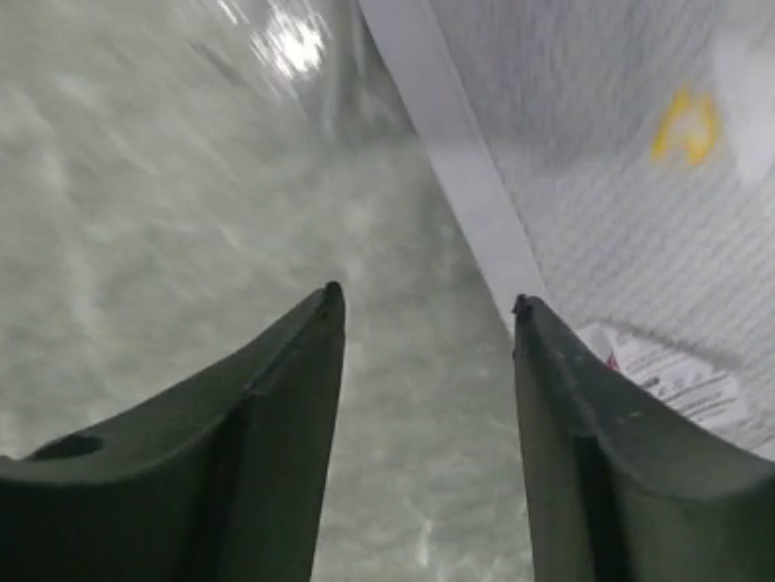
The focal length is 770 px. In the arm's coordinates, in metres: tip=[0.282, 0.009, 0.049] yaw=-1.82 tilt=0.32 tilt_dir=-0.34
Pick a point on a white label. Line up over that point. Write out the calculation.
White label: pixel (687, 381)
Going straight down, the gripper lands at: (430, 199)
Error right in the picture ≈ 0.073 m
Error up in the picture ≈ -0.064 m
Picture right, in the arm's axes = (cos(yaw), sin(yaw)) = (cos(-1.82), sin(-1.82)) = (-0.247, -0.969)
Picture up, in the arm's axes = (-sin(yaw), cos(yaw)) = (0.969, -0.247)
Move = error right × picture right + error up × picture up = 0.073 × (-0.247, -0.969) + (-0.064) × (0.969, -0.247) = (-0.080, -0.055) m
New position = tip + move = (0.282, 0.009) + (-0.080, -0.055) = (0.202, -0.046) m
Distance to move = √((-0.080)² + (-0.055)²) = 0.097 m
Already lined up (within 0.02 m)? 0.097 ≥ 0.02, so no
